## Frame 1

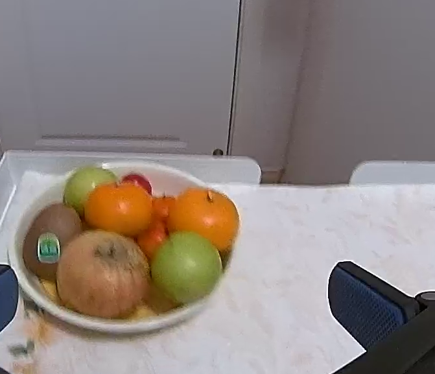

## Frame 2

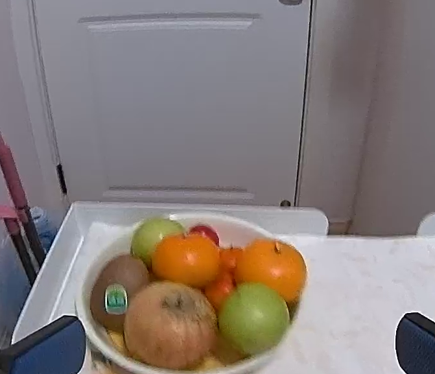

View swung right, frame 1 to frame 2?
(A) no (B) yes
(A) no
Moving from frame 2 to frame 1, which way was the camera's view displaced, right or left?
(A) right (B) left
(A) right
